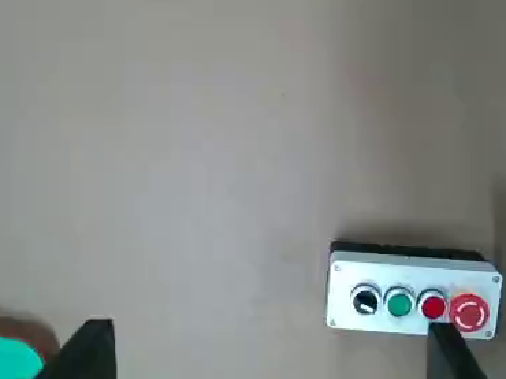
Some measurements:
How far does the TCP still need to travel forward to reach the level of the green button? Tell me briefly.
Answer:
Still 35 cm.
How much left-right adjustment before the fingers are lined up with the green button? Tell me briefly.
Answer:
Best guess: 10 cm right.
